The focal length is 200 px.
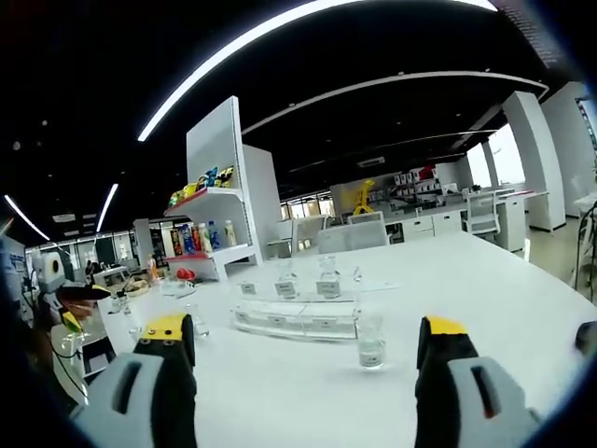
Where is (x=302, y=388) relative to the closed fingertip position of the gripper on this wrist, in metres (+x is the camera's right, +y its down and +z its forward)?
(-0.017, 0.193, 0.096)

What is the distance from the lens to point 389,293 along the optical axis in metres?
0.498

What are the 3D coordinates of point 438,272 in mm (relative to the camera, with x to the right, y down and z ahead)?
(429, 152, 522)

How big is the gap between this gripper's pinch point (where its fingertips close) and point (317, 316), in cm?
27.2

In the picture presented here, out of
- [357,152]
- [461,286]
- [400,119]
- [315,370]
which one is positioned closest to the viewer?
[315,370]

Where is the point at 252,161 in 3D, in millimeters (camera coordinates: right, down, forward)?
(-1012, -1183, 3449)

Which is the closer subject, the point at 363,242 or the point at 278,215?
the point at 363,242

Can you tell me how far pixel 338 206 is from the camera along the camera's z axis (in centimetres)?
542.8

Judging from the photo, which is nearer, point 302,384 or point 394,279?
point 302,384

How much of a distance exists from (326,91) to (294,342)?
295.5cm

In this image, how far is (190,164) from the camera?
1565 millimetres

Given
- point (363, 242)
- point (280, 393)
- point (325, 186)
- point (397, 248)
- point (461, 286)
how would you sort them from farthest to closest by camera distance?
point (325, 186), point (363, 242), point (397, 248), point (461, 286), point (280, 393)

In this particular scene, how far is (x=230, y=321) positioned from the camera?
1.630ft

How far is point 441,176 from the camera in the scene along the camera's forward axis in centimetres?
505.3

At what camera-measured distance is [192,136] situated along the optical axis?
1534 mm

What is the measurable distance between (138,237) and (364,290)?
29.793 feet

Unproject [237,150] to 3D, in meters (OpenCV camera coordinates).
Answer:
(-0.499, -0.538, 1.289)

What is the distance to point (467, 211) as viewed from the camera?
1857mm

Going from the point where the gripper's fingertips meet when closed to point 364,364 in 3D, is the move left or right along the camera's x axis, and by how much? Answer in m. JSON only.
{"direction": "right", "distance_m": 0.076}

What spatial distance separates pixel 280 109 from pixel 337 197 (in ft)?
10.406

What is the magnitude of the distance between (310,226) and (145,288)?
143.3 centimetres

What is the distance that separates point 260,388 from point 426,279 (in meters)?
0.526

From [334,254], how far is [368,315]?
0.781m

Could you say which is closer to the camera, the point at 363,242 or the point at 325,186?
the point at 363,242

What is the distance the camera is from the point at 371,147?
468.8cm

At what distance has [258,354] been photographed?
0.332 meters

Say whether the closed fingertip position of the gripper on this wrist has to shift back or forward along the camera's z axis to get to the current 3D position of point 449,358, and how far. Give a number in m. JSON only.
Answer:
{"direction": "back", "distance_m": 0.074}
